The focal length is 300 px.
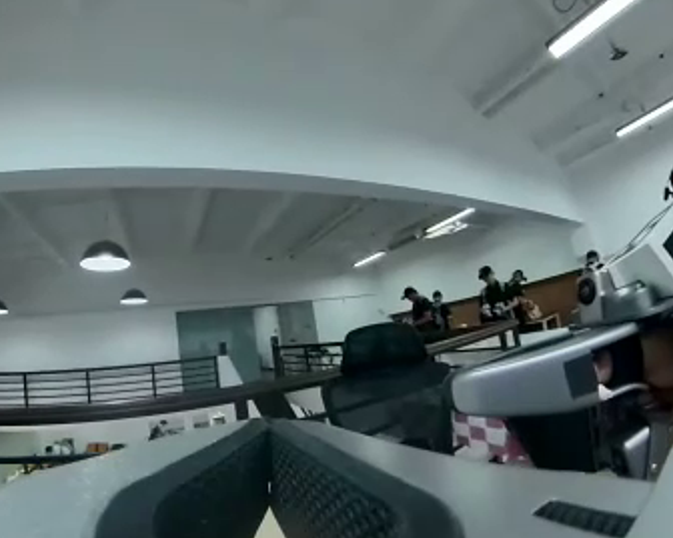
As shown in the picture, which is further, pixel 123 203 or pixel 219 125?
pixel 123 203

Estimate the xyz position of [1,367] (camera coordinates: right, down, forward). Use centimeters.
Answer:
(-722.5, 225.4, 392.8)

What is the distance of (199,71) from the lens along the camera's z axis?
1.698 m

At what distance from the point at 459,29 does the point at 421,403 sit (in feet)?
11.727

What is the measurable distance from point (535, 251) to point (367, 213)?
360.0 cm

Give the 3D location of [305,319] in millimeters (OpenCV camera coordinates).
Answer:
(-842, 1404, 8374)

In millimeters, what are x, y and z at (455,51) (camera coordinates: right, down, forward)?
(1446, -2425, 3013)

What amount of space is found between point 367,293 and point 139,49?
27.882 ft

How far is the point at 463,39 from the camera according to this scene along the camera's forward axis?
112.72 inches

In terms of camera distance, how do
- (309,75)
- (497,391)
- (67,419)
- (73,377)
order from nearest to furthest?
(497,391) → (67,419) → (309,75) → (73,377)

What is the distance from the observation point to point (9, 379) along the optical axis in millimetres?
3989

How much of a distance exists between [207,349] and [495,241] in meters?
7.211

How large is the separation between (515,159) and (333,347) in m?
5.062

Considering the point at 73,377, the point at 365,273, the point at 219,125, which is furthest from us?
the point at 365,273

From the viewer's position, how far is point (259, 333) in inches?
304.16

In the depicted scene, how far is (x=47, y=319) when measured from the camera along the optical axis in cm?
476.8

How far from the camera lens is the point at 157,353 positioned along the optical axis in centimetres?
609.2

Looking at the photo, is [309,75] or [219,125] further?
[309,75]

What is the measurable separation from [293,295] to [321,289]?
2.967 ft

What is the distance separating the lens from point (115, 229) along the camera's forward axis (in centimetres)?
452.1

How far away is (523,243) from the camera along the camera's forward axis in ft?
20.413

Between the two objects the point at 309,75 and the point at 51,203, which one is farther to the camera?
the point at 51,203

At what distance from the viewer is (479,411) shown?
0.152 meters
